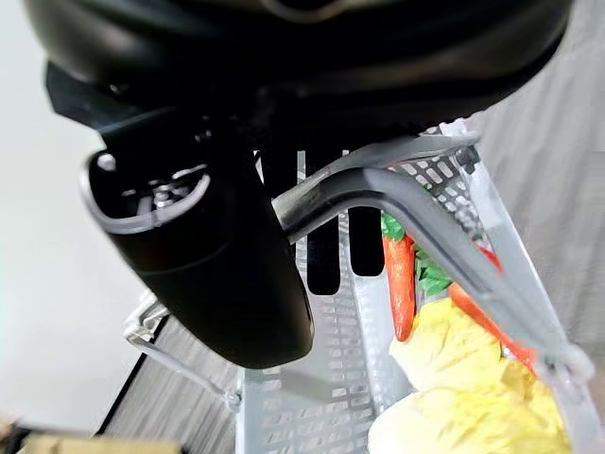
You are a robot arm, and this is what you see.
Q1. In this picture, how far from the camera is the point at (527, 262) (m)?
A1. 0.174 meters

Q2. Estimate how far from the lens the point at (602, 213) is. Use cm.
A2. 55.2 centimeters

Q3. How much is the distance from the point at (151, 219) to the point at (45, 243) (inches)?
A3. 73.9 inches

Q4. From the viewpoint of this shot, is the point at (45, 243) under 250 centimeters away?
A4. yes

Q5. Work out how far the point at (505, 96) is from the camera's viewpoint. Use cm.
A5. 6.5 centimeters

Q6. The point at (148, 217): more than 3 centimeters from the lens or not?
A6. yes

